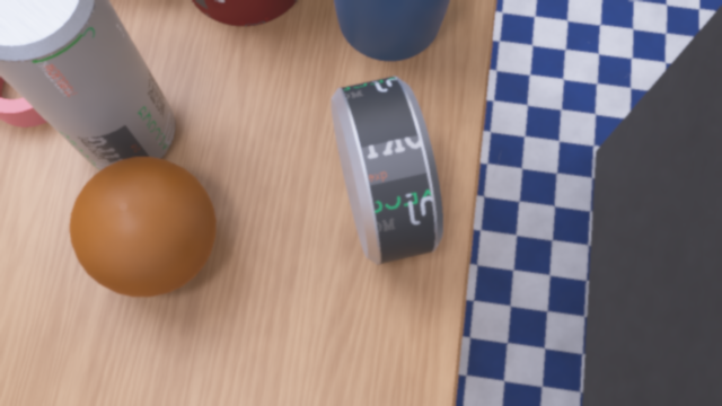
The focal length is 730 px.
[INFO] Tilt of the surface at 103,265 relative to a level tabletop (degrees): 51 degrees
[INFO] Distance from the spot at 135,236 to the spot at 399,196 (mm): 115 mm
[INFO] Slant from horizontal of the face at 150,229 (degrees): 25 degrees
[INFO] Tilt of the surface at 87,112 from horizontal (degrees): 90 degrees
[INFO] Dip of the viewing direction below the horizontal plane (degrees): 73 degrees
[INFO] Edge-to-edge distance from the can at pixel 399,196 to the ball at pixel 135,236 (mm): 66 mm
